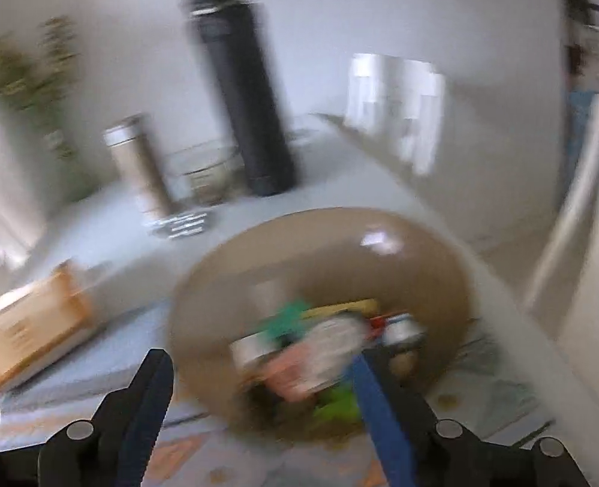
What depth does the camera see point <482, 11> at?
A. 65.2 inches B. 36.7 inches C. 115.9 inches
B
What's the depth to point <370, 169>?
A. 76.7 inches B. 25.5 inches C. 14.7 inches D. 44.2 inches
B
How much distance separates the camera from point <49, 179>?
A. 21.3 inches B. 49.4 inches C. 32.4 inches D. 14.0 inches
C
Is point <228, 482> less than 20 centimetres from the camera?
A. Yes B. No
B
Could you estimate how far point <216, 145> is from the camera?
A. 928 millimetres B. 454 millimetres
A
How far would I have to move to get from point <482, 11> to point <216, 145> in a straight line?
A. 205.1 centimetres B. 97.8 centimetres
B
